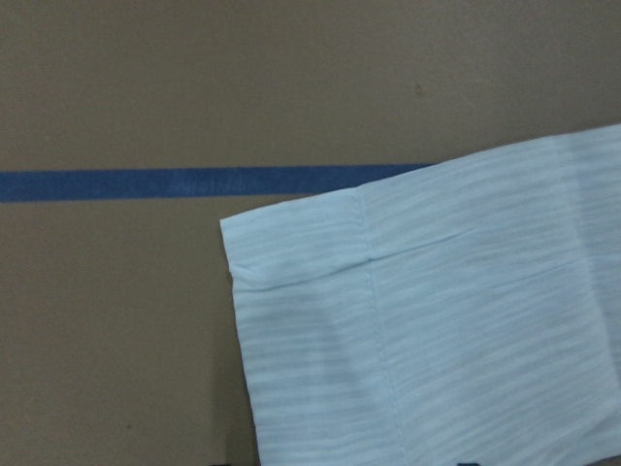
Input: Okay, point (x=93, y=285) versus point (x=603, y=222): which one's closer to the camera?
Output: point (x=93, y=285)
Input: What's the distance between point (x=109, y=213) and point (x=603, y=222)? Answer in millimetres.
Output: about 182 mm
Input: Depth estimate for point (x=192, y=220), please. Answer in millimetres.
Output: about 152 mm
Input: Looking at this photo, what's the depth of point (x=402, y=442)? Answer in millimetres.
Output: about 157 mm
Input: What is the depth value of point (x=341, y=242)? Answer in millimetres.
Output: about 158 mm
